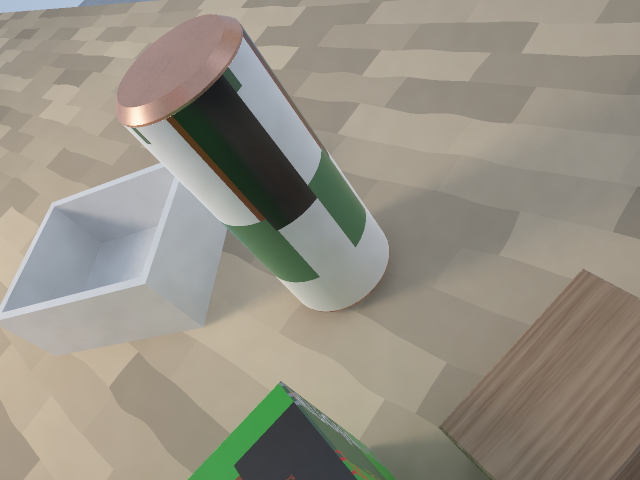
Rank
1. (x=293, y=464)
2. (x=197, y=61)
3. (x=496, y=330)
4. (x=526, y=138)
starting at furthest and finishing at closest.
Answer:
1. (x=526, y=138)
2. (x=496, y=330)
3. (x=197, y=61)
4. (x=293, y=464)

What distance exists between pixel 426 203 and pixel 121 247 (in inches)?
8.66

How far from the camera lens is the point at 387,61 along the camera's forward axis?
14.42 inches

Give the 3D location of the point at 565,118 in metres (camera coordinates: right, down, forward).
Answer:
(0.118, -0.058, 0.267)

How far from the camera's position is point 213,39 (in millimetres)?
180

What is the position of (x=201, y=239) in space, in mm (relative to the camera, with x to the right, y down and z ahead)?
(-68, 0, 319)

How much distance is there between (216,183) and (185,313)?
0.389 feet

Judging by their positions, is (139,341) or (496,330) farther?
(139,341)

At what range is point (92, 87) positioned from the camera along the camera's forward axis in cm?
61.0

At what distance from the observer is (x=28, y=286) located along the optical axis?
342 mm

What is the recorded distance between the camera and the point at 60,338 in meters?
0.332

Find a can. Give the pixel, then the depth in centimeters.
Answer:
(253, 160), 19.2 centimeters

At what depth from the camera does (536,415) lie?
0.162 meters

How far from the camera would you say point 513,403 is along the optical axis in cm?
16.7

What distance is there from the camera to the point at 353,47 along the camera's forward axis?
1.302ft

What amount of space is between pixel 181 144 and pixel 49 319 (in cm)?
18.5

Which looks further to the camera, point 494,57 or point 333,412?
point 494,57
